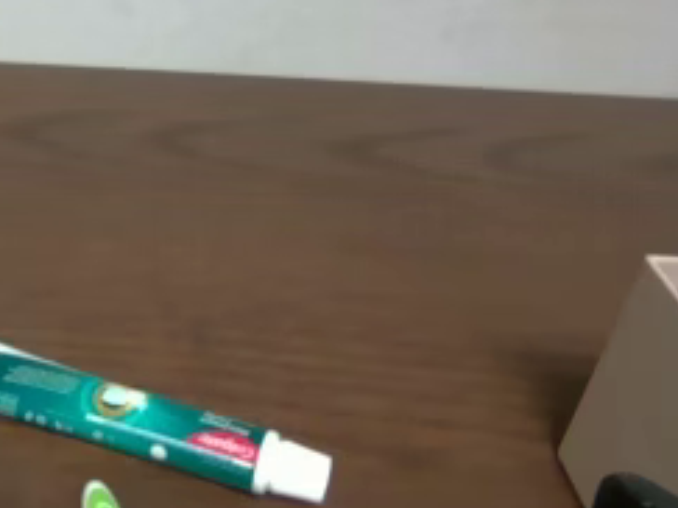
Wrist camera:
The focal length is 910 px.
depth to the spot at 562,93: 0.686 m
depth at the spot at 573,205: 0.546 m
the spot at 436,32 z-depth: 0.636 m
